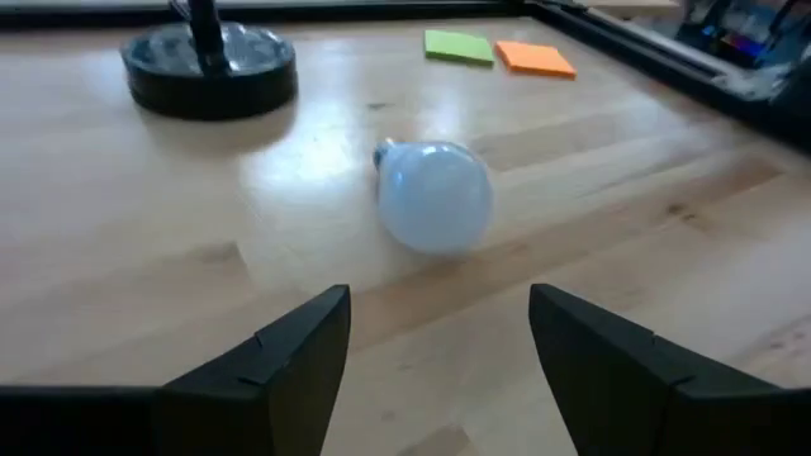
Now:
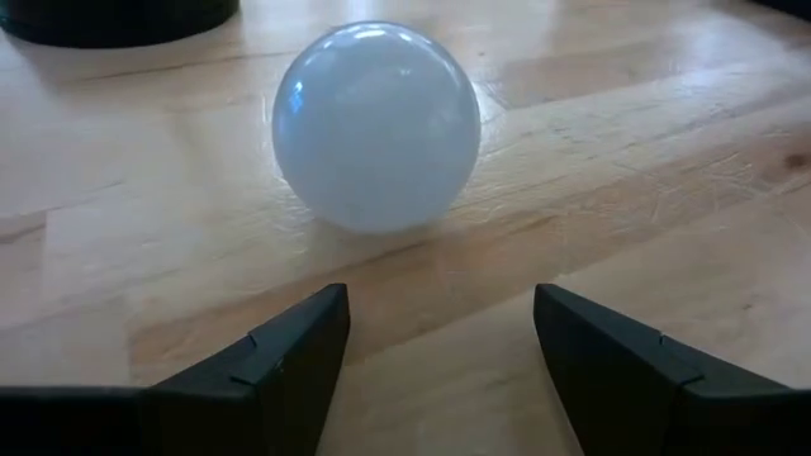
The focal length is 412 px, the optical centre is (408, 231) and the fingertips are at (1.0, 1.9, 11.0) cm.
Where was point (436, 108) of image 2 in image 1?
[470, 188]
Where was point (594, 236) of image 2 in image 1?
[551, 255]
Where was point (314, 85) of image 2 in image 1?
[410, 178]
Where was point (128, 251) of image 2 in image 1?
[288, 264]
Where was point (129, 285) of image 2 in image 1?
[296, 283]
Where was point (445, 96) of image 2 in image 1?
[474, 181]
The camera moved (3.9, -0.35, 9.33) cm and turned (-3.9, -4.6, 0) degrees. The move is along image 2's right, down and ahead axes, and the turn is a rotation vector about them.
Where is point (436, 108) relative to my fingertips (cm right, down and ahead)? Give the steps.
Match in image 1: (470, 188)
Lens distortion: small
Corrected for the turn = (470, 188) rotated by (3.9, 4.6, 0) degrees = (505, 158)
Disparity in x = 505 - 436 = 69 px
Pixels from centre = 505 - 408 = 97 px
Depth = (focal length · move right - pixels from centre · move ahead) / disparity = (412 · 3.9 - 97 · 9.33) / 69 = (1606.8 - 905.01) / 69 = 701.79 / 69 = 10.2 cm
Right of the camera = (x - centre x) · depth / focal length = (436 - 408) · 10.2 / 412 = 0.7 cm
Down from the camera = (y - centre y) · depth / focal length = (108 - 231) · 10.2 / 412 = -3.0 cm
From the fingertips = (right, down, depth) - fingertips = (0.7, -3.0, 10.2) - (1.0, 1.9, 11.0) = (-0.3, -4.9, -0.8) cm
Would closing now pinch that exact spot? no
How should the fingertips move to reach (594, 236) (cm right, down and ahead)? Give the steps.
Match in image 1: (551, 255)
Lens distortion: small
Corrected for the turn = (551, 255) rotated by (3.9, 4.6, 0) degrees = (589, 227)
Disparity in y = 227 - 236 = -9 px, too small to triangulate
Depth ≈ 14.3 cm
Right of the camera = (x - centre x) · depth / focal length = (594 - 408) · 14.3 / 412 = 6.5 cm
Down from the camera = (y - centre y) · depth / focal length = (236 - 231) · 14.3 / 412 = 0.2 cm
From the fingertips = (right, down, depth) - fingertips = (6.5, 0.2, 14.3) - (1.0, 1.9, 11.0) = (5.5, -1.7, 3.3) cm
Would closing now pinch that exact spot? no
